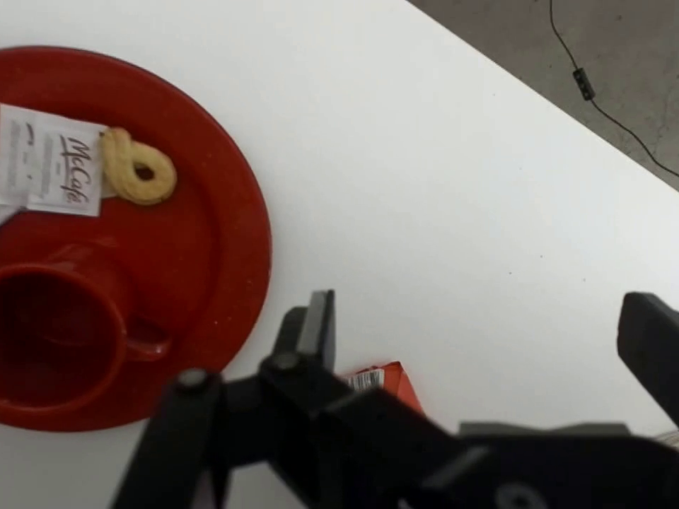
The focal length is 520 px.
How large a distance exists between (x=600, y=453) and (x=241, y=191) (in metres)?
0.334

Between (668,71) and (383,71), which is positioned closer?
(383,71)

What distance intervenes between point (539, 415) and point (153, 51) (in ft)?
1.470

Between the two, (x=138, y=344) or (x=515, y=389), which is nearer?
(x=138, y=344)

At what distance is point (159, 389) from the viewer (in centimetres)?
41.1

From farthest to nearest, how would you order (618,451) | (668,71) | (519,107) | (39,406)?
(668,71)
(519,107)
(39,406)
(618,451)

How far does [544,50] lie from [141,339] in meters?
1.392

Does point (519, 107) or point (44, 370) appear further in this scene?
point (519, 107)

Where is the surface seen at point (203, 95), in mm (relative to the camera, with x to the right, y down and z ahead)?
(-97, -115, 383)

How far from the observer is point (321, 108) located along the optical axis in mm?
399

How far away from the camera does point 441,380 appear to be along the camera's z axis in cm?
46.1

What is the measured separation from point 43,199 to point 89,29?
4.65 inches

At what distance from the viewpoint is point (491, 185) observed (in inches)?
17.19

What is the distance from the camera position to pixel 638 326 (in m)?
0.144

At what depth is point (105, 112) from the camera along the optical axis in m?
0.369

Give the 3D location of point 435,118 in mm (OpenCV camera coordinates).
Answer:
(78, -111, 417)

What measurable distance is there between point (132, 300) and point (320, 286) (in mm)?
138

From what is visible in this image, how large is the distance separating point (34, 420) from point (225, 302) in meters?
0.160

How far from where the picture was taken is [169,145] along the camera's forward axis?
1.243 ft

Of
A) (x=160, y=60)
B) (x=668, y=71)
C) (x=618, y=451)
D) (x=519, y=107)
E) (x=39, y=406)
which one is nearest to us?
(x=618, y=451)

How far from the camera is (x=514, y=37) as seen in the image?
1.374 m

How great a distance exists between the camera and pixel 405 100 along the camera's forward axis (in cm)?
41.0

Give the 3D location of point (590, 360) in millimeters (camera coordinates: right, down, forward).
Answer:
(243, 103, 485)
